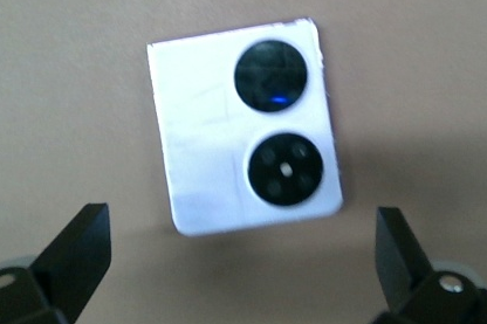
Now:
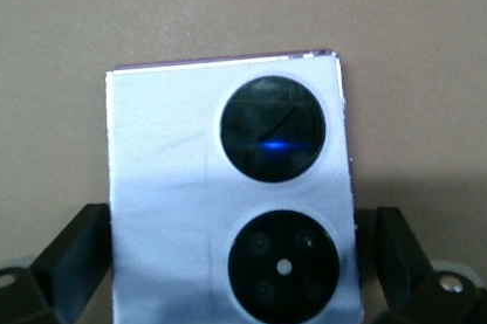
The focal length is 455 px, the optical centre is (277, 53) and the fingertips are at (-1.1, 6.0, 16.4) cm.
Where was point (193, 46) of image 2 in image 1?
[207, 22]
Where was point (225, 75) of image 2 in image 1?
[234, 41]
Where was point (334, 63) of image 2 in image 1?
[312, 27]
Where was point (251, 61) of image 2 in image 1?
[251, 30]
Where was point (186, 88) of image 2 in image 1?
[207, 53]
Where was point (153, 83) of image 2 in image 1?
[183, 50]
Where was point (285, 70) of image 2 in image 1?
[277, 35]
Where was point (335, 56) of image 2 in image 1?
[312, 22]
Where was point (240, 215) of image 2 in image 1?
[253, 138]
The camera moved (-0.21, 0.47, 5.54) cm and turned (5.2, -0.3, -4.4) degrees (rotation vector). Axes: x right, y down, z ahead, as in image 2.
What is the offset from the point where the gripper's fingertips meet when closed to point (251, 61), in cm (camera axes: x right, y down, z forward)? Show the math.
In image 1: (251, 30)
Lens distortion: small
Corrected for the turn = (251, 30) rotated by (-5.2, 0.3, 4.4) degrees = (254, 69)
Disparity in y = 69 - 61 = 8 px, too small to triangulate
Estimated depth: about 14.5 cm
Right of the camera = (x - centre x) * depth / focal length = (251 - 277) * 14.5 / 455 = -0.8 cm
Down from the camera = (y - centre y) * depth / focal length = (61 - 53) * 14.5 / 455 = 0.3 cm
From the fingertips = (right, down, depth) - fingertips = (-0.8, 0.3, 14.5) - (-1.1, 6.0, 16.4) = (0.3, -5.7, -1.9) cm
Would closing now pinch that exact spot? no
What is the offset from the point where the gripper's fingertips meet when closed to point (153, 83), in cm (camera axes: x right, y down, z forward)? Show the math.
In image 1: (183, 50)
Lens distortion: small
Corrected for the turn = (183, 50) rotated by (-5.2, 0.3, 4.4) degrees = (184, 84)
Disparity in x = 184 - 153 = 31 px
Pixels from centre = 184 - 277 = -93 px
Depth = (focal length * move right - pixels from centre * move ahead) / disparity = (455 * (-0.21) - (-93) * 5.54) / 31 = (-95.55 - (-515.22)) / 31 = 419.67 / 31 = 13.5 cm
Right of the camera = (x - centre x) * depth / focal length = (153 - 277) * 13.5 / 455 = -3.7 cm
Down from the camera = (y - centre y) * depth / focal length = (83 - 53) * 13.5 / 455 = 0.9 cm
From the fingertips = (right, down, depth) - fingertips = (-3.7, 0.9, 13.5) - (-1.1, 6.0, 16.4) = (-2.6, -5.1, -2.9) cm
Would closing now pinch that exact spot? no
